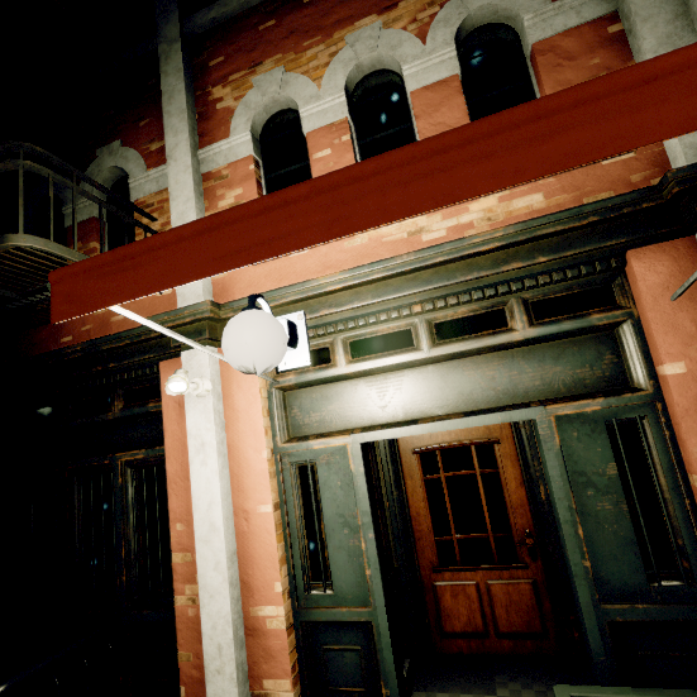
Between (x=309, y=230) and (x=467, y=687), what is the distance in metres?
4.23

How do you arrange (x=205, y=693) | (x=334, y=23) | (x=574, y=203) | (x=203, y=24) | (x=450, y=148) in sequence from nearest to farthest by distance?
(x=450, y=148), (x=574, y=203), (x=205, y=693), (x=334, y=23), (x=203, y=24)

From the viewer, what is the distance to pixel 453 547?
13.5 ft

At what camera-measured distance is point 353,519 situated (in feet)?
10.9

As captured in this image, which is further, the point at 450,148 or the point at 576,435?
the point at 576,435

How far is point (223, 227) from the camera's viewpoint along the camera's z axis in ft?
4.89

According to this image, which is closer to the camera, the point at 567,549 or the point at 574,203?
the point at 567,549

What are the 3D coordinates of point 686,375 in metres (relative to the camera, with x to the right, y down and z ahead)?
(2.15, 0.17, 2.68)

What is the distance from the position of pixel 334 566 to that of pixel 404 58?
14.3ft

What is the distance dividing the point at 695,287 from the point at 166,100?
4912mm

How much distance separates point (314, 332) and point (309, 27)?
302 centimetres

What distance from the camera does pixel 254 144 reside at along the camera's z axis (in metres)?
4.00

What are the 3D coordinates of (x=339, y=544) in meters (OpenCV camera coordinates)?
(-0.08, 1.62, 3.32)

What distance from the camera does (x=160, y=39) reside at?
171 inches

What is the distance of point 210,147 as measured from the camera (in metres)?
4.06

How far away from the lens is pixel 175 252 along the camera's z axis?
1541mm

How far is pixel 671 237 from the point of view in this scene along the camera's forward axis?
2.82 metres

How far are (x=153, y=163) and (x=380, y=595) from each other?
4701mm

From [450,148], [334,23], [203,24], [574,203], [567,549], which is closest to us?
[450,148]

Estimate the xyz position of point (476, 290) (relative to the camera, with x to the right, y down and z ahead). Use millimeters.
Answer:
(985, -451, 3186)

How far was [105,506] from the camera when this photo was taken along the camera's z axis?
419 cm

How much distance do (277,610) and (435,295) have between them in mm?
2815
